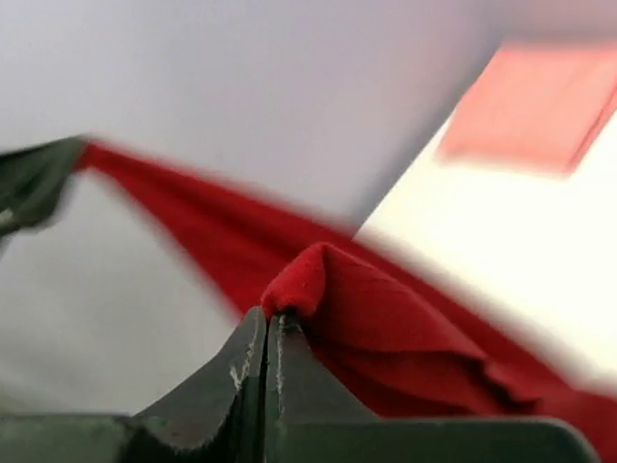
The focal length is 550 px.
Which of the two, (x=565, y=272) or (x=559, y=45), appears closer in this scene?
(x=565, y=272)

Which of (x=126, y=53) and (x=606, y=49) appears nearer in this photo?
(x=126, y=53)

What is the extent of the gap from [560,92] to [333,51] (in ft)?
1.21

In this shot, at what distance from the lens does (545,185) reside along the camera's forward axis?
32.29 inches

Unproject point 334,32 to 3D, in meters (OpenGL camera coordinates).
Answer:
(0.043, 0.328, -0.912)

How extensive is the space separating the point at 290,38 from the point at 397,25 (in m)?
0.21

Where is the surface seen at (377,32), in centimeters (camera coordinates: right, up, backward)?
(11.8, 34.1, -95.0)

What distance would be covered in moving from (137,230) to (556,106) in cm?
68.8

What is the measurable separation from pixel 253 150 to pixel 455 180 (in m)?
0.35

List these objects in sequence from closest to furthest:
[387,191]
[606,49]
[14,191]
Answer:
[14,191] < [606,49] < [387,191]

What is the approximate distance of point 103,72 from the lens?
766mm

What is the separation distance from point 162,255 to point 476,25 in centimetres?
71.4

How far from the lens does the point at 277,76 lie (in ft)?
2.92

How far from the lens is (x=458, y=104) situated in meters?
1.04

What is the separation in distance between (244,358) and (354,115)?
0.92 metres

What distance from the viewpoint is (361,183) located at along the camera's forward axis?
1.04 m

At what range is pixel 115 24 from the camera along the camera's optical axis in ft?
2.46

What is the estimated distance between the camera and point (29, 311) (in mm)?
829

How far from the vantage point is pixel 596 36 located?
0.93m

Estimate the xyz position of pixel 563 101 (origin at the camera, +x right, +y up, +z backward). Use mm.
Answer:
(396, 201, -862)

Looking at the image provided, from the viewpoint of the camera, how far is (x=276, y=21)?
85.9cm

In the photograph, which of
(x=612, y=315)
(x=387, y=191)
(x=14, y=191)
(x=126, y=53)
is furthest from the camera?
(x=387, y=191)

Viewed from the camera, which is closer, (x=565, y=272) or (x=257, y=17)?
(x=565, y=272)
